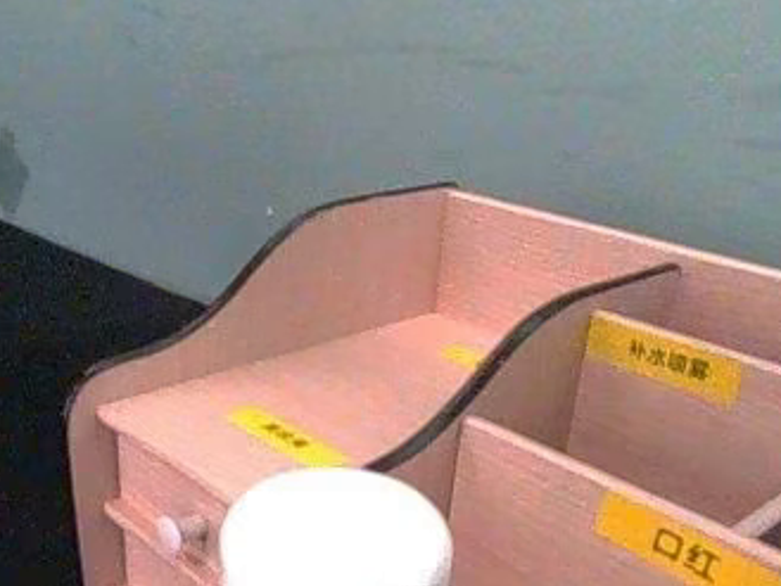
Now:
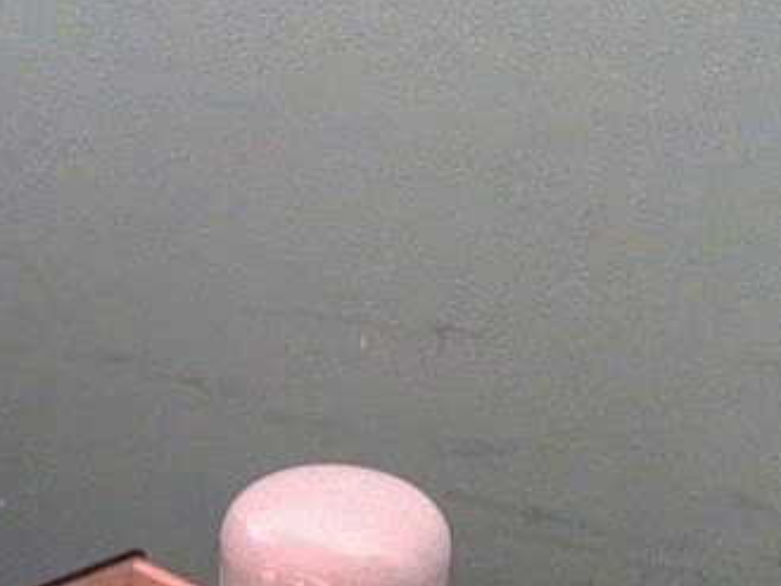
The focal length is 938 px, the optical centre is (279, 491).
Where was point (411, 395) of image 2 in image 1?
[713, 45]
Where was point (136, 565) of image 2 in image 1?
[451, 193]
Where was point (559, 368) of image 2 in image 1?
out of view
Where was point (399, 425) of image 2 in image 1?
[696, 79]
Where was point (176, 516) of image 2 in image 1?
hidden
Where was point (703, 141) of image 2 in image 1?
out of view
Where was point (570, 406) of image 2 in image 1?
out of view
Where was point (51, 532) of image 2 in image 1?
hidden
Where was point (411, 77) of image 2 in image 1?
out of view
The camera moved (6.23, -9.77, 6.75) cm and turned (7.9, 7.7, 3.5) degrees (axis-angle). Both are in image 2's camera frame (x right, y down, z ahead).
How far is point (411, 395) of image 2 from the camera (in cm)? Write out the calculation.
In image 1: (713, 45)
Lens distortion: small
With the camera's turn undone = (713, 45) rotated by (-7.9, -7.7, -3.5) degrees = (529, 192)
Disparity in y = 192 - 395 = -203 px
Pixels from centre = 192 - 491 = -299 px
Depth = (focal length × move down - pixels from centre × move ahead) / disparity = (938 × (-9.77) - (-299) × 6.75) / (-203) = (-9164.26 - (-2018.25)) / (-203) = -7146.01 / (-203) = 35.2 cm
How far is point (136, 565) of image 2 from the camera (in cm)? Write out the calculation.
In image 1: (451, 193)
Lens distortion: small
With the camera's turn undone = (451, 193) rotated by (-7.9, -7.7, -3.5) degrees = (306, 328)
Disparity in y = 328 - 565 = -237 px
Pixels from centre = 328 - 491 = -163 px
Depth = (focal length × move down - pixels from centre × move ahead) / disparity = (938 × (-9.77) - (-163) × 6.75) / (-237) = (-9164.26 - (-1100.25)) / (-237) = -8064.01 / (-237) = 34.0 cm
